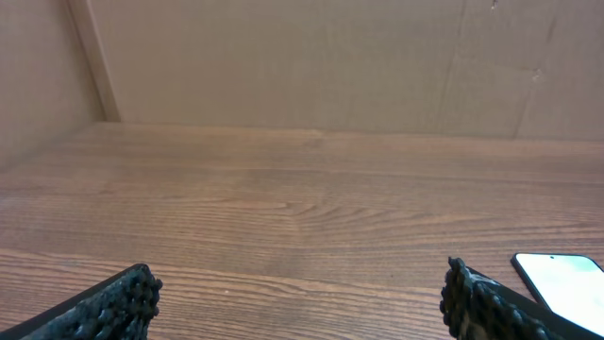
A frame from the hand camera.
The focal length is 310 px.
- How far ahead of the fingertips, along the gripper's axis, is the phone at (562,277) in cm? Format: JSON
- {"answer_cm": 14}
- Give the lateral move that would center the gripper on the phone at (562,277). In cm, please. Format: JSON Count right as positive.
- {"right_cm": 25}
